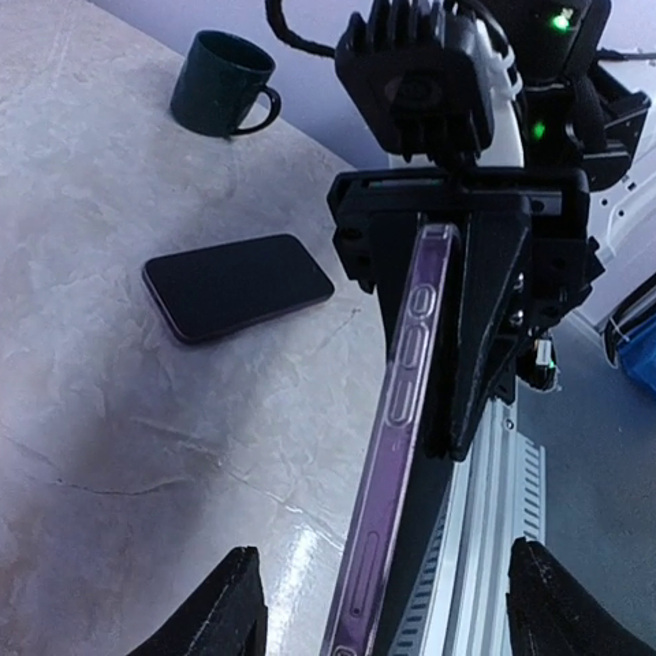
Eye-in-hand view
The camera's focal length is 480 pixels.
Query: Ranked by vertical place in the image, with rank 1 nearest the top edge, which of the dark mug or the purple phone has the lower-numbered rank?
Result: The dark mug.
Query: A graduated filter darkens the photo progressively toward its bottom edge. Which of the purple phone or the dark mug gets darkened more?
Result: The purple phone.
Query: To slide the dark mug toward the purple phone, which way do I push it, right or left, from the camera's view?
Result: Right.
Query: To push the purple phone away from the dark mug, should I put my hand on the right or left side of the purple phone, as seen from the camera?
Result: Left.
Query: With only the camera's flash as light, would the dark mug receive less flash light than the purple phone?
Result: Yes.
Query: In a depth image where larger numbers mean farther from the camera, which would have the smaller value, the dark mug or the purple phone?
Result: The purple phone.
